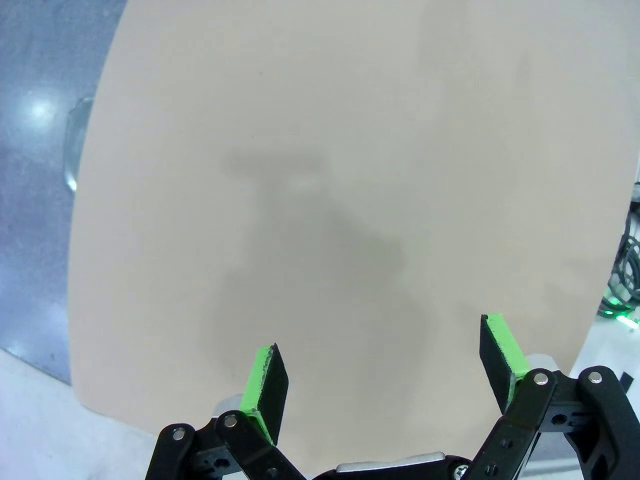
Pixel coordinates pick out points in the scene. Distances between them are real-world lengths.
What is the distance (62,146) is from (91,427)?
1.329 m

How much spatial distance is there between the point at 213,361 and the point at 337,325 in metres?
0.132

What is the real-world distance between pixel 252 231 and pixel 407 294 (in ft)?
0.514

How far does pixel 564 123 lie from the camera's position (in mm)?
307

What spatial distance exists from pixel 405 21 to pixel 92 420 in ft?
6.384

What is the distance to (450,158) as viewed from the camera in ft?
1.025

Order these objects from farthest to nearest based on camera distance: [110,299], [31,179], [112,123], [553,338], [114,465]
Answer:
[114,465] > [31,179] > [553,338] > [110,299] > [112,123]

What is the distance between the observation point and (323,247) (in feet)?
1.069

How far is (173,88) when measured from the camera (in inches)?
11.42

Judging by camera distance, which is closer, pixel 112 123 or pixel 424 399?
pixel 112 123

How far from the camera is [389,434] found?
0.376 m

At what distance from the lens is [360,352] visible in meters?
0.350

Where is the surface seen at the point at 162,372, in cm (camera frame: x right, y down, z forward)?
(-17.0, 13.6, 34.8)

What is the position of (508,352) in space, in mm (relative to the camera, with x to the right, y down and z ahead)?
(58, 33, 99)

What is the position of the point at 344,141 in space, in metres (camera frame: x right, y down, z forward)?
(0.020, -0.091, 0.307)

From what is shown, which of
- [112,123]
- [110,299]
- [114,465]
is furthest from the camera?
[114,465]

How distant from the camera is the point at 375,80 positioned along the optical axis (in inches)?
11.65

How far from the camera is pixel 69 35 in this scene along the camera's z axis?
103.6cm

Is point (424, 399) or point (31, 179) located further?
point (31, 179)

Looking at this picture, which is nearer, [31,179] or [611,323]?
[611,323]

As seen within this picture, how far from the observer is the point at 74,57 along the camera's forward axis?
3.478 feet

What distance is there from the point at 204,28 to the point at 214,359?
0.321m

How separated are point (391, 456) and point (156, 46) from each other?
51.3 cm
